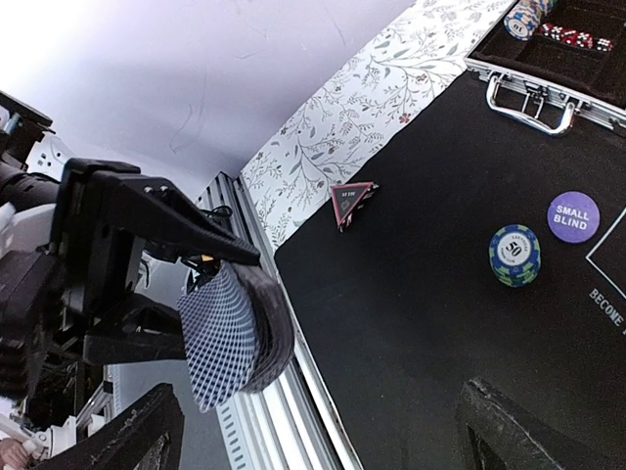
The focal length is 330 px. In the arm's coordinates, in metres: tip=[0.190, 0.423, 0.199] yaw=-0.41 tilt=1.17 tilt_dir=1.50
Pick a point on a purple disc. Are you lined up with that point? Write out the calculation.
Purple disc: pixel (572, 212)
Spot straight below the gripper: (468, 409)
Offset right in the picture ≈ 0.127 m
Offset up in the picture ≈ 0.125 m
Picture right, in the arm's axes = (cos(yaw), sin(yaw)) = (cos(-0.41), sin(-0.41)) = (0.917, -0.399)
Picture up, in the arm's axes = (-sin(yaw), cos(yaw)) = (0.399, 0.917)
Move = offset right × picture right + offset up × picture up = 0.127 × (0.917, -0.399) + 0.125 × (0.399, 0.917) = (0.166, 0.064) m
Goal = tip + move = (0.190, 0.423) + (0.166, 0.064) = (0.356, 0.487) m
Distance to move = √(0.166² + 0.064²) = 0.178 m
Lined up (within 0.02 m)? 0.178 ≥ 0.02, so no
